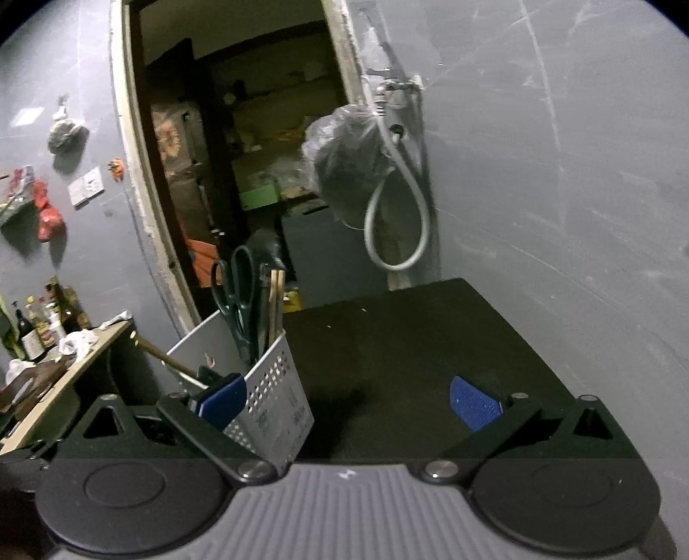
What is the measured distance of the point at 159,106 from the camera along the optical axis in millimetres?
1343

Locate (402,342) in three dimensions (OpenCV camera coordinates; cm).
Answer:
(8.9, 6.4, 53.0)

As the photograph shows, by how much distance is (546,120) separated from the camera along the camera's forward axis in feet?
0.836

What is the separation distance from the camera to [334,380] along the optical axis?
477mm

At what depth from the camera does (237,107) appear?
177.1cm

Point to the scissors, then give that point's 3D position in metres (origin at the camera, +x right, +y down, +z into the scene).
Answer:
[234,289], at (-0.126, -0.016, 0.337)

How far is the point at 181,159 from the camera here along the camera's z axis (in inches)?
58.57

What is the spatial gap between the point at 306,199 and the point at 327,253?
92.6cm

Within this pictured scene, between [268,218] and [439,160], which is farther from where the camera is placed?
[268,218]

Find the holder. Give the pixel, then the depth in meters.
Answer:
(267,388), 0.318 meters

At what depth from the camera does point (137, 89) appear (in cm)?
73.4

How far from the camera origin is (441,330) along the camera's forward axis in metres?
0.537

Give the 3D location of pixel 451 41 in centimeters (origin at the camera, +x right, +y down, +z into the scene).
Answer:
(16.8, -43.2, 37.7)

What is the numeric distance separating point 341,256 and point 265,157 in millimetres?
1149

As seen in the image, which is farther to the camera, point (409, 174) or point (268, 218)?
point (268, 218)

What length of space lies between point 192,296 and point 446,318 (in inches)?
34.92

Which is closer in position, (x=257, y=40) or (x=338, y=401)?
(x=338, y=401)

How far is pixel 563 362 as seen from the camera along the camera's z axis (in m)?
0.341
